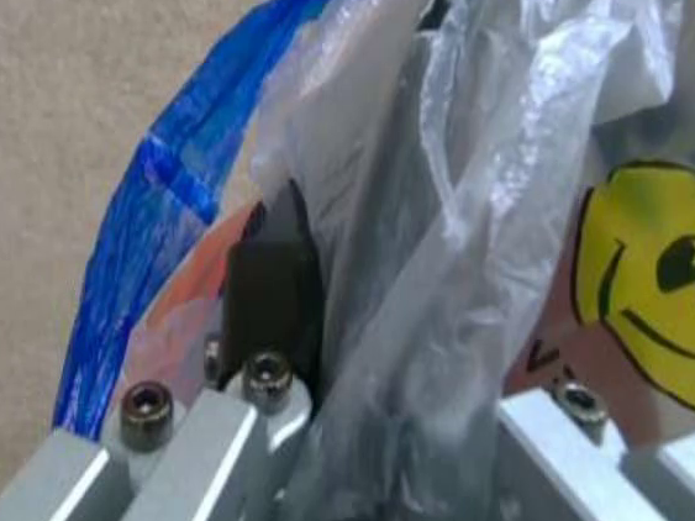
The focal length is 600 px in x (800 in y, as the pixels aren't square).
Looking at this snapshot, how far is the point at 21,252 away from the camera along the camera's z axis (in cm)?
38.1

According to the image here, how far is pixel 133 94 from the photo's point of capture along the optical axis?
1.448 feet

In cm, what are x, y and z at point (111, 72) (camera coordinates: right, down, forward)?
(-17.9, -10.8, 43.7)

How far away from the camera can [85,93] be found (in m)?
0.425

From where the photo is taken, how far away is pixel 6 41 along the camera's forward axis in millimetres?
407

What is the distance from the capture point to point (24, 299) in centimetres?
37.6

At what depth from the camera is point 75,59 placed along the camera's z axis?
42.7 cm

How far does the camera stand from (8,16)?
0.411m

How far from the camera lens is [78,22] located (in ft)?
1.425

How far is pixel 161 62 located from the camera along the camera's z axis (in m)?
0.457
